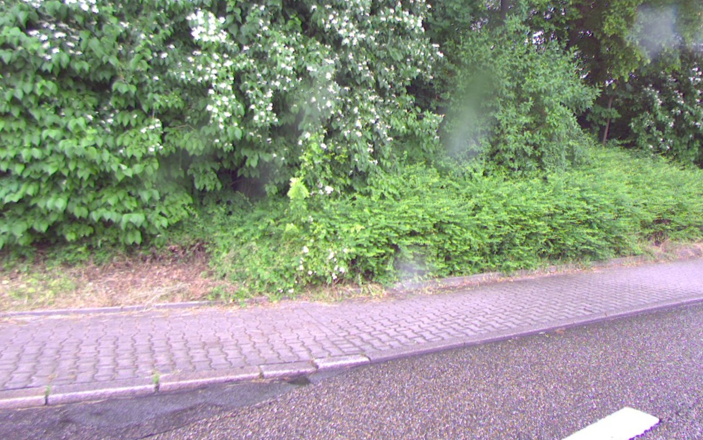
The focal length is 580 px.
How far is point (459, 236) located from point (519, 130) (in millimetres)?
2715

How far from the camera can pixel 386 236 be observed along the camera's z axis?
7.15 m

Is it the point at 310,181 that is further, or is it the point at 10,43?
the point at 310,181

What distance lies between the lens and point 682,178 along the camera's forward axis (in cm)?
1107

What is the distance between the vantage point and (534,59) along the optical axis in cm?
940

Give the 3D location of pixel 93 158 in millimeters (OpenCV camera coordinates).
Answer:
(-2714, -623, 6108)

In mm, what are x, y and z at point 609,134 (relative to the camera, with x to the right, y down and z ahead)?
(6686, -2144, 14737)

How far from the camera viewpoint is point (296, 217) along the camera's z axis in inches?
275

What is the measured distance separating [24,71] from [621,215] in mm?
8816

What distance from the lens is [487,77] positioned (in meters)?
8.94

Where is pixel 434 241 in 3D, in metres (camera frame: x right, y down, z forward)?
(1.07, 0.27, 7.45)

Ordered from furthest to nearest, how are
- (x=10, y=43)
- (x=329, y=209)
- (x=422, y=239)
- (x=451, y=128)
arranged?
1. (x=451, y=128)
2. (x=422, y=239)
3. (x=329, y=209)
4. (x=10, y=43)

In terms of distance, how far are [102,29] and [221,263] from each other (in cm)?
280

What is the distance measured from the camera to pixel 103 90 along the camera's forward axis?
6.43 m

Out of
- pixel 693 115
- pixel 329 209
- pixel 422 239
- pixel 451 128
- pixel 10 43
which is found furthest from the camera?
pixel 693 115

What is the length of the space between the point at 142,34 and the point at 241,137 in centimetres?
159

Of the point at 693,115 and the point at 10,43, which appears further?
the point at 693,115

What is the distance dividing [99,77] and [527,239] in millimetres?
6023

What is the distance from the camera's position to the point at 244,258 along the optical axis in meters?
6.73

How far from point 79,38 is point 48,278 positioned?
2.58 metres

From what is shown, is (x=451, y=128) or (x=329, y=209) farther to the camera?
(x=451, y=128)

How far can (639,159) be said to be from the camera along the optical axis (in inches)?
454

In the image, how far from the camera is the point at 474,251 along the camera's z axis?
7.87m
